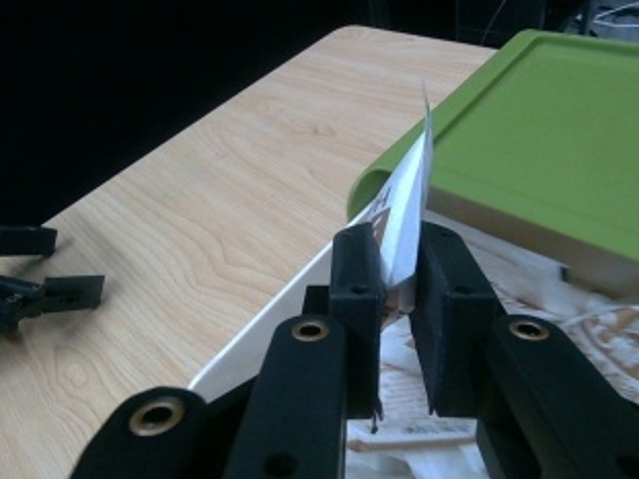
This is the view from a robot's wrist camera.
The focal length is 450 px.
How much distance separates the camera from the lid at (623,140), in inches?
About 6.0 in from the camera.
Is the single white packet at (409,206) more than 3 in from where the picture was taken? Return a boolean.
True
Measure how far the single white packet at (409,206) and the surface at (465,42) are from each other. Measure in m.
It's about 1.593 m.
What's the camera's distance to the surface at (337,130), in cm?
It's about 42.5 cm away.
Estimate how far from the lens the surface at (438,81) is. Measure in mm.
The camera is 447 mm from the surface at (438,81).
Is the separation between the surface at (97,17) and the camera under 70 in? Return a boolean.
True
